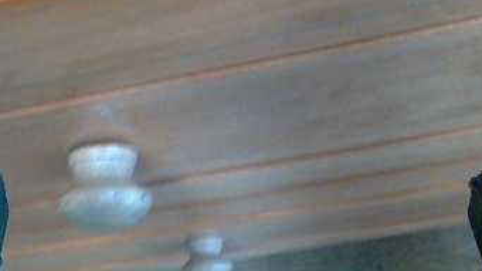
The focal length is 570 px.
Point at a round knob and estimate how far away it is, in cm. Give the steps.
Position in the image: (105, 200)
Endpoints: (105, 144), (105, 230)
Apparent span = 230 - 144 = 86 px
Physical span ~ 2.2 cm
Depth = focal length * physical span / apparent span = 570 * 2.2 / 86 = 14.6 cm
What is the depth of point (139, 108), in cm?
13.5
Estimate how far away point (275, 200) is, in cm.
22.5
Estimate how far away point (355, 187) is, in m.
0.22
